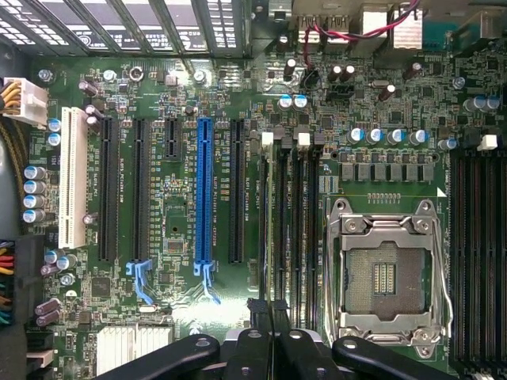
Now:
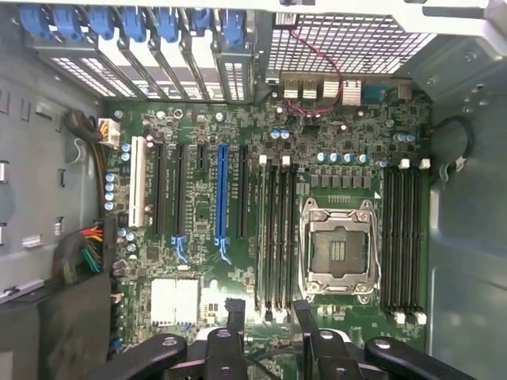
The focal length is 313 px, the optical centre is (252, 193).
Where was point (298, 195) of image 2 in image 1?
[321, 194]
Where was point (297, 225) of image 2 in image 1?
[321, 240]
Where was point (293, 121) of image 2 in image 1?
[313, 80]
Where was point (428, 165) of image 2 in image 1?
out of view
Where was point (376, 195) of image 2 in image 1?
[440, 193]
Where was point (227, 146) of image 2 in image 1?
[212, 121]
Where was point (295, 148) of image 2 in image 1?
[316, 123]
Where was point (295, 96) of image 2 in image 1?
[316, 40]
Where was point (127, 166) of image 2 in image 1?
[57, 154]
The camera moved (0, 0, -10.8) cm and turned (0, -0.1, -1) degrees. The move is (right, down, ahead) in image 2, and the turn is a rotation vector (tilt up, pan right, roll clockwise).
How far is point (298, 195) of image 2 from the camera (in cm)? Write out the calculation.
In image 1: (321, 194)
Lens distortion: small
Corrected for the turn = (321, 194) rotated by (0, 0.1, 1) degrees = (322, 195)
Parallax in x = 322 − 298 = 24 px
Pixels from centre = 322 − 252 = 70 px
Depth = (focal length × move right − pixels from centre × move ahead) ÷ parallax = (313 × 0 − 70 × (-10.8)) ÷ 24 = (0 − (-756)) ÷ 24 = 756 ÷ 24 = 31.5 cm
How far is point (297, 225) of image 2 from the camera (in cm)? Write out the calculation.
In image 1: (321, 240)
Lens distortion: small
Corrected for the turn = (321, 240) rotated by (0, 0.1, 1) degrees = (321, 241)
Parallax in x = 321 − 297 = 24 px
Pixels from centre = 321 − 252 = 69 px
Depth = (focal length × move right − pixels from centre × move ahead) ÷ parallax = (313 × 0 − 69 × (-10.8)) ÷ 24 = (0 − (-745.2)) ÷ 24 = 745.2 ÷ 24 = 31.1 cm
